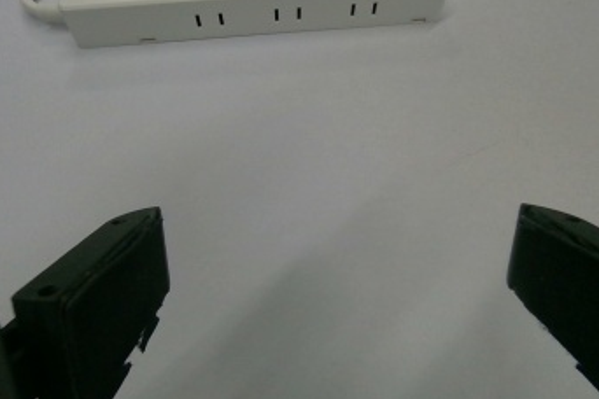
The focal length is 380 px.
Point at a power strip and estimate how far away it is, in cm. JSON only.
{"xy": [251, 14], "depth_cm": 21.2}
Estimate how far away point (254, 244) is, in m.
0.159
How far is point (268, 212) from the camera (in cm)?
16.7
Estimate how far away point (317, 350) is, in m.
0.139
